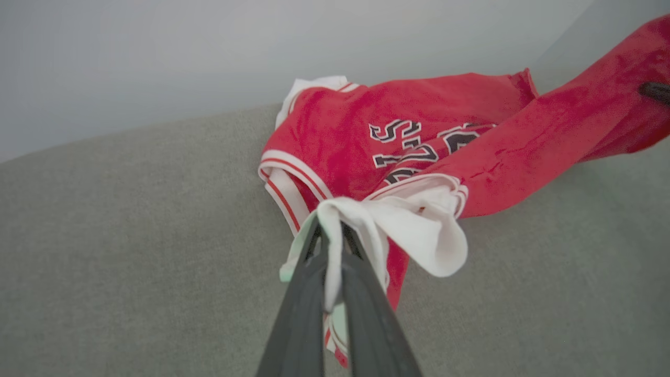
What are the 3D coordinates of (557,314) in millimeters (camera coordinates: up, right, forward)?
(-129, 212, 232)

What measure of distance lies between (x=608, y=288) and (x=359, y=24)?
425mm

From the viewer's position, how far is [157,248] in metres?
0.231

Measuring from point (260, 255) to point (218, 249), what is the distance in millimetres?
40

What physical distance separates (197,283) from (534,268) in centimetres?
32.0

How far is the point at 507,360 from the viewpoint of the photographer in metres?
0.211

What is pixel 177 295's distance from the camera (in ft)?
0.703

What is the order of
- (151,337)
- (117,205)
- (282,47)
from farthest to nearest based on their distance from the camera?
(282,47) → (117,205) → (151,337)

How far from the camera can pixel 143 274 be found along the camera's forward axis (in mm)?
221

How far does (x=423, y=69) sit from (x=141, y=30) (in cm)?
41.7

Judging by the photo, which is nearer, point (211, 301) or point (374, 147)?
point (211, 301)

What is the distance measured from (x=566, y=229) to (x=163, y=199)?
43.2 centimetres

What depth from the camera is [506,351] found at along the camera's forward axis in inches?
8.45

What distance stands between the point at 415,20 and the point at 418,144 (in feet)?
0.620

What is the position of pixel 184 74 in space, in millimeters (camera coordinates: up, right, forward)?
(153, -217, 368)

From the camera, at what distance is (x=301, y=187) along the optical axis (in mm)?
268

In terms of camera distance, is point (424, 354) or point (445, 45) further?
point (445, 45)

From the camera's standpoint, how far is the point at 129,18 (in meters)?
0.288

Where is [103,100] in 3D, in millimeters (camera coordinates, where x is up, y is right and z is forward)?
(119, -349, 375)

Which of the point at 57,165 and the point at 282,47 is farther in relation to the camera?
the point at 282,47

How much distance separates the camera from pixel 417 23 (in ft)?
1.197

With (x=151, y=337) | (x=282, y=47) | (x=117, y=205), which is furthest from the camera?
(x=282, y=47)

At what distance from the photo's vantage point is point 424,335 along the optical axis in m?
0.214
